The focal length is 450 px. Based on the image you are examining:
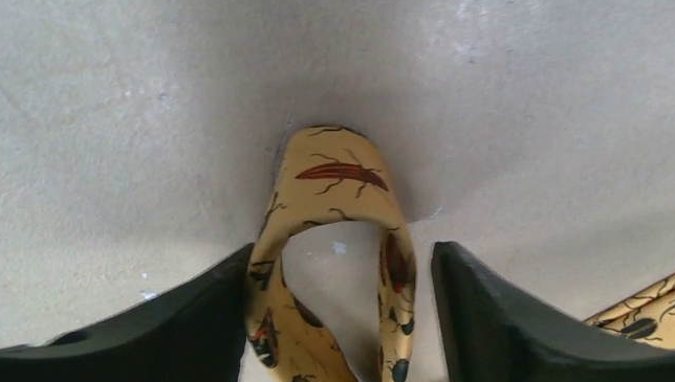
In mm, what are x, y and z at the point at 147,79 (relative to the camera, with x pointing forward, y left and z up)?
(116, 47, 28)

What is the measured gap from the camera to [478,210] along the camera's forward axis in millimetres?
159

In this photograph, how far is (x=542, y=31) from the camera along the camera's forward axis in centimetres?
11.7

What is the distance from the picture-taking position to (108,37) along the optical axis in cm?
10.9

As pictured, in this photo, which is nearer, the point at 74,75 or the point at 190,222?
the point at 74,75

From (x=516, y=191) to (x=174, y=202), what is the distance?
0.373ft

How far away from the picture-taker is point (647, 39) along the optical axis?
0.12 meters

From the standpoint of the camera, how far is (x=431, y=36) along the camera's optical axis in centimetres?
11.5

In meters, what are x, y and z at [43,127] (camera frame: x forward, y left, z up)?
(0.122, 0.076, 0.017)

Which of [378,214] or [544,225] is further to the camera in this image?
[544,225]

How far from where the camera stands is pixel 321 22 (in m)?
0.11

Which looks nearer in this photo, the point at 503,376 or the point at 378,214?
the point at 503,376

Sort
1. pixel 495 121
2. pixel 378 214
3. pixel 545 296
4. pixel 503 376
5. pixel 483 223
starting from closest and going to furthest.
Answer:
pixel 503 376
pixel 378 214
pixel 495 121
pixel 483 223
pixel 545 296

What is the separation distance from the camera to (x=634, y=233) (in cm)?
17.8

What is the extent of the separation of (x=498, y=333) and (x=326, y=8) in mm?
83

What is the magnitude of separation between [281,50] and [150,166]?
0.05 meters

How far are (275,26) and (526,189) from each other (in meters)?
0.10

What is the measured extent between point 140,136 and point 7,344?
4.39 inches

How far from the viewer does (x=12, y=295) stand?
0.16 meters

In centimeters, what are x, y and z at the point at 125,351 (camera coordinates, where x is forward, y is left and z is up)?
(7.2, 3.2, -2.4)

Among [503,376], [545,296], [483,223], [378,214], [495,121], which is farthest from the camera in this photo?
[545,296]

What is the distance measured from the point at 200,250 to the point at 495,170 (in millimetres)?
103

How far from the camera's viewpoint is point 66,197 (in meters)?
0.14
